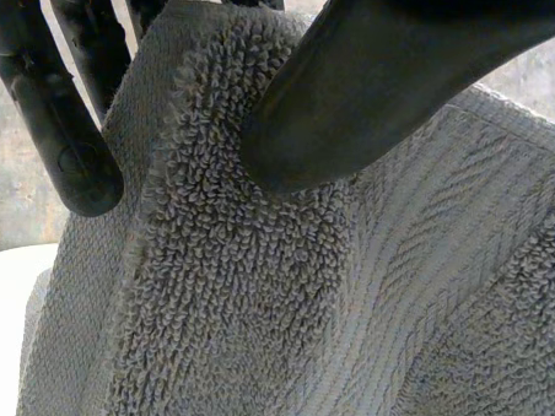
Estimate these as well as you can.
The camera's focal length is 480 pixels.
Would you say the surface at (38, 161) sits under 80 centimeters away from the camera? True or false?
True
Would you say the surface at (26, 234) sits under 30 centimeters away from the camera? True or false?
False
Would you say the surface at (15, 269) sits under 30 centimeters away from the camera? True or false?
False
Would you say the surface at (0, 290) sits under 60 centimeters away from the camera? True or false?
True
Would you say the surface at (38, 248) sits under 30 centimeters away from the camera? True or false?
False
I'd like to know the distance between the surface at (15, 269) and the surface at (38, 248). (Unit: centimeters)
About 6.8 centimeters
